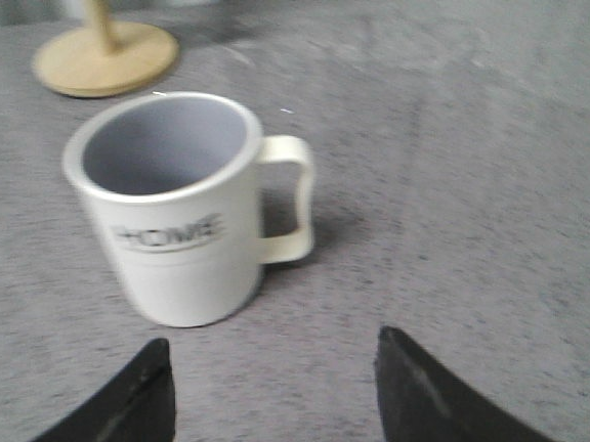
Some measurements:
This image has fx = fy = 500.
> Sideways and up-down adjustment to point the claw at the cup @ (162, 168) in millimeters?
The planar move that aligns the end effector with the cup is 62 millimeters to the left and 9 millimeters up.
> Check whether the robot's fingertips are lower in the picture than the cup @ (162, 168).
Yep.
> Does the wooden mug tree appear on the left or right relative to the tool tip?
With respect to the fingers, the wooden mug tree is located on the left.
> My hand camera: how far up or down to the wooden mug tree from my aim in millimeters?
In the tool frame, the up-or-down offset from the tool line to the wooden mug tree is 58 millimeters up.
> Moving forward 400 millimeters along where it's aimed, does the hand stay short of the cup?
Nope.
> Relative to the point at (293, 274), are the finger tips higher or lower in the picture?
In the picture, the finger tips appear lower than the point at (293, 274).
